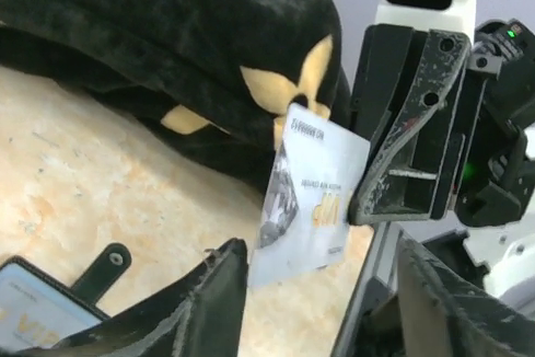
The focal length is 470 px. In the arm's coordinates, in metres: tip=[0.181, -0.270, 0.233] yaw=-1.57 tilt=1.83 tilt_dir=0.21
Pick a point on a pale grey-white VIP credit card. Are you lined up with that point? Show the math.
Pale grey-white VIP credit card: pixel (18, 314)
Spot straight below the gripper: (295, 274)
Error right in the picture ≈ -0.071 m
Error up in the picture ≈ 0.088 m, after correcting for the viewing angle (in raw pixels, the point is below the landing spot)
Picture right, in the arm's axes = (cos(yaw), sin(yaw)) = (cos(-1.57), sin(-1.57)) = (0.001, -1.000)
Picture up, in the arm's axes = (-sin(yaw), cos(yaw)) = (1.000, 0.001)
Move = error right × picture right + error up × picture up = -0.071 × (0.001, -1.000) + 0.088 × (1.000, 0.001) = (0.088, 0.071) m
New position = tip + move = (0.181, -0.270) + (0.088, 0.071) = (0.269, -0.199) m
Length of the move = √(0.088² + 0.071²) = 0.113 m
Lined up (within 0.02 m)? 0.113 ≥ 0.02, so no
